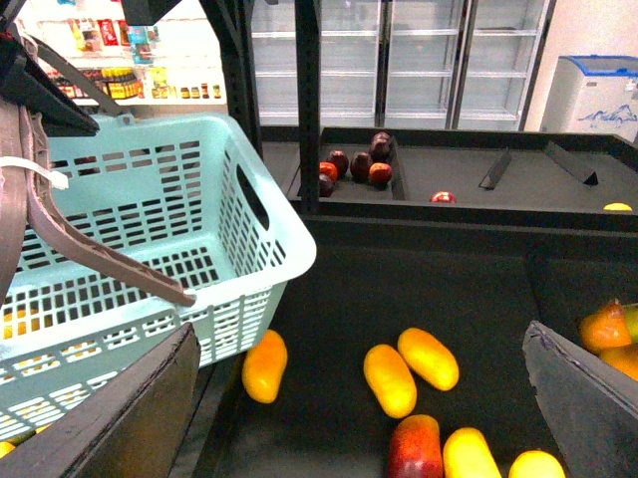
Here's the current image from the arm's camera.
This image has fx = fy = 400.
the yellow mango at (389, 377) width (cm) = 6.1
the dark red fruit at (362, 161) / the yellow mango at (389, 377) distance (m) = 0.751
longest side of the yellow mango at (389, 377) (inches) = 4.5
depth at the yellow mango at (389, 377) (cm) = 57.8
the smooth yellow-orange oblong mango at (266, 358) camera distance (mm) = 605
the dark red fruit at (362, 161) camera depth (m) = 1.186
